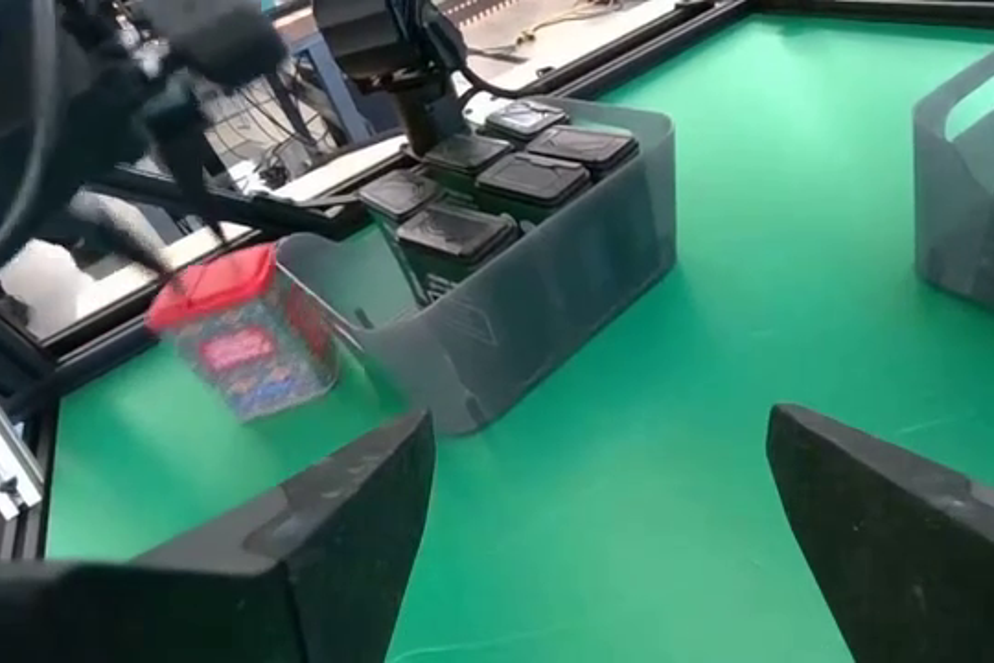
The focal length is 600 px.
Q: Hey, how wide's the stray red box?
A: 7.0 centimetres.
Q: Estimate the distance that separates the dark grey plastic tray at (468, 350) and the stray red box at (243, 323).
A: 13.3 centimetres.
